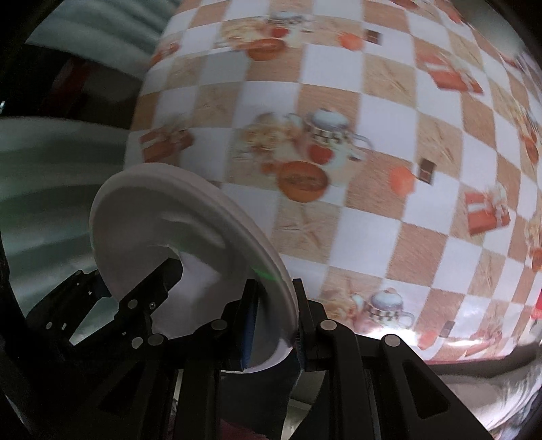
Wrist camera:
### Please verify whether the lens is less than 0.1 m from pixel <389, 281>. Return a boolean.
False

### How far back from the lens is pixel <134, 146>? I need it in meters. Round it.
0.25 m

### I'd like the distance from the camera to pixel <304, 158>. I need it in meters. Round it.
0.19 m

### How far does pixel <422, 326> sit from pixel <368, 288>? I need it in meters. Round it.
0.10 m

